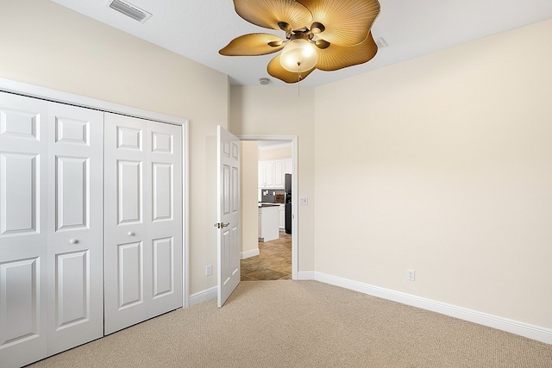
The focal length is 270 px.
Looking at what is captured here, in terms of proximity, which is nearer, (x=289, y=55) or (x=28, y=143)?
(x=289, y=55)

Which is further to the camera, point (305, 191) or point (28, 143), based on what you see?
point (305, 191)

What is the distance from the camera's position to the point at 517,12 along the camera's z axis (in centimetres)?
223

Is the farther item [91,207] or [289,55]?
[91,207]

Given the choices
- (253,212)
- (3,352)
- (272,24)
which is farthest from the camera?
(253,212)

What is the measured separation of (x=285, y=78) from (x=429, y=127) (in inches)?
73.2

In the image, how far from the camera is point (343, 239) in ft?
11.9

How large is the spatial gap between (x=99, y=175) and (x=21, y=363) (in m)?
1.48

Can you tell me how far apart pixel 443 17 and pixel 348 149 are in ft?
5.51

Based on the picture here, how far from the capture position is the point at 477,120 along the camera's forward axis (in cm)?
266

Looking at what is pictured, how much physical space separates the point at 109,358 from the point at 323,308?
2.01m

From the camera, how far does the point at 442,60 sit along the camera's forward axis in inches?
112

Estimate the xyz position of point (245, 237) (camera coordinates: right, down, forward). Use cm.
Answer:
(-58, 102, 512)

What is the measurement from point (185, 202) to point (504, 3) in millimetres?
3361

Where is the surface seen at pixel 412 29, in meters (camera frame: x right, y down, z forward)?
(1.26, -1.42, 2.47)

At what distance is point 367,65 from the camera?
3.21 meters

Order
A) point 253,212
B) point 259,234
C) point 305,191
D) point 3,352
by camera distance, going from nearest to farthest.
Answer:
point 3,352 → point 305,191 → point 253,212 → point 259,234

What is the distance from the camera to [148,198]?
8.87 ft

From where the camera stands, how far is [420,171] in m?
3.02

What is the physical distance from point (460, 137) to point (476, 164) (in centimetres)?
31

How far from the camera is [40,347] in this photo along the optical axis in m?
2.06

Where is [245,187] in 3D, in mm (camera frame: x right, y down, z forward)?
(-585, 66, 5145)

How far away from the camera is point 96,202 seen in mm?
2354
